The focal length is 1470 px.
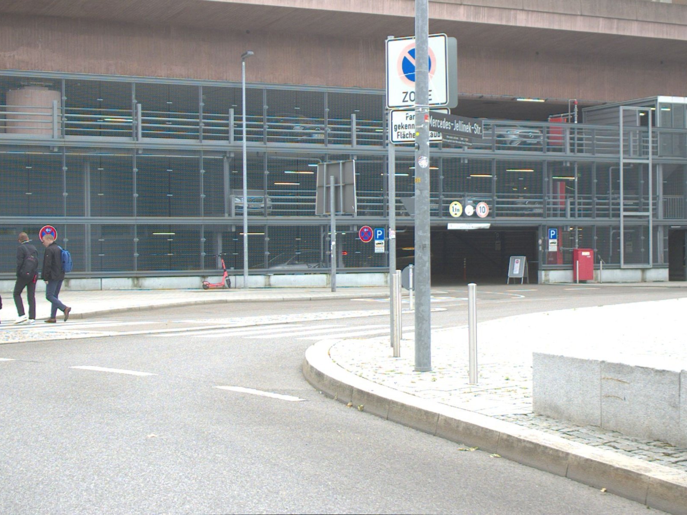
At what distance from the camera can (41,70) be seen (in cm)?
5331

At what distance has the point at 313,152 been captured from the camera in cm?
5414

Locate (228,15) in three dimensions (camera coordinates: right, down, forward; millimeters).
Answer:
(-4337, -9072, 55377)

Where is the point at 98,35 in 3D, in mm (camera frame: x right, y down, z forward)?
(-9143, -8217, 54683)

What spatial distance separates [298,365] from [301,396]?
3.32m

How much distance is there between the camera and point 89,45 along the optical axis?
54.5 metres

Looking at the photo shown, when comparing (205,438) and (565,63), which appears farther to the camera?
(565,63)

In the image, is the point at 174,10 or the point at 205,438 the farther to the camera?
the point at 174,10

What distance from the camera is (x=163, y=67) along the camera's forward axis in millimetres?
55937

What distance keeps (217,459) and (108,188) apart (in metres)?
39.7

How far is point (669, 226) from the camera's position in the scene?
203 feet

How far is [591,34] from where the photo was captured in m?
62.2

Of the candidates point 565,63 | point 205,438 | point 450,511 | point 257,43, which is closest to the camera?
point 450,511

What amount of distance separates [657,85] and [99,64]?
2706cm

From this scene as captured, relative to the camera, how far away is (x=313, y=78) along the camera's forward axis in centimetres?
5903

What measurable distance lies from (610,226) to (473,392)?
53271 millimetres

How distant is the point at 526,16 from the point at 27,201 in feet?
73.5

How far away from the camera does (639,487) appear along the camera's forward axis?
29.1 feet

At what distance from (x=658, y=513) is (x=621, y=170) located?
52740 mm

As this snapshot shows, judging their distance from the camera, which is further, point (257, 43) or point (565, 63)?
point (565, 63)

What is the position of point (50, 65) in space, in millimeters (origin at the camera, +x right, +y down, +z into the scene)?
(-10760, -6988, 53796)

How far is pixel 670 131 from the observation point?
61.9m

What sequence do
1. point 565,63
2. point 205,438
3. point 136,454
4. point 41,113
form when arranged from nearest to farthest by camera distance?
point 136,454 → point 205,438 → point 41,113 → point 565,63
